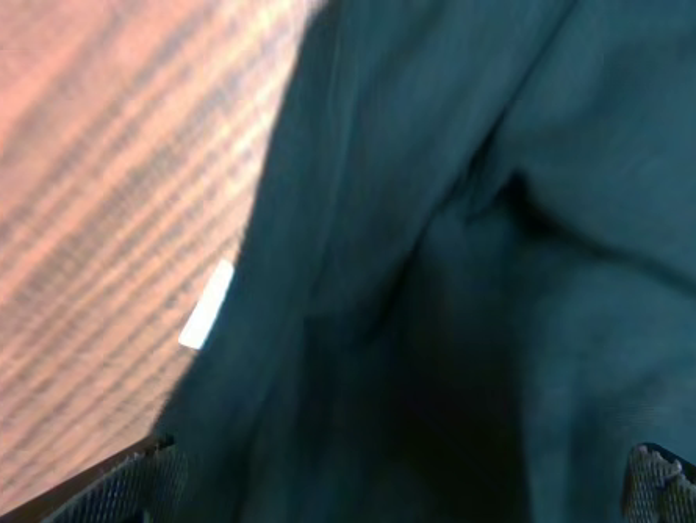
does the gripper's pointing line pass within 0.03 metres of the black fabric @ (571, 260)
No.
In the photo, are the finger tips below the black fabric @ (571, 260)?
Yes.
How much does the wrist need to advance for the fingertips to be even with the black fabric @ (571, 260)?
Approximately 6 centimetres.
